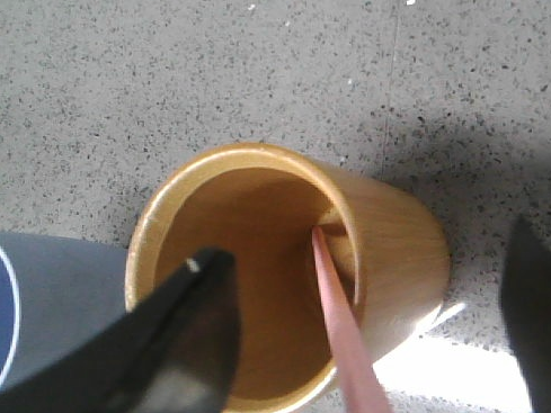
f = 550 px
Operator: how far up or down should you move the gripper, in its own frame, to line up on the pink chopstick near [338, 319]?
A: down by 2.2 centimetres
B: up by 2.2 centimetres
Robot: A: down by 2.2 centimetres
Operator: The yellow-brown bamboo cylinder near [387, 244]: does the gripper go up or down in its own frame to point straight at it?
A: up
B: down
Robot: B: down
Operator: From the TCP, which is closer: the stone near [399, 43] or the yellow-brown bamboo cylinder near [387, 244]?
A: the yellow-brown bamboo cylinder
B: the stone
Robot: A: the yellow-brown bamboo cylinder
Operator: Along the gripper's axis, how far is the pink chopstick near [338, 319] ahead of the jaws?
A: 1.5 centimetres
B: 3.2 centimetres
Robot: A: 1.5 centimetres
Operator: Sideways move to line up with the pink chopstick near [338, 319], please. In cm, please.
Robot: Left by 0.7 centimetres.
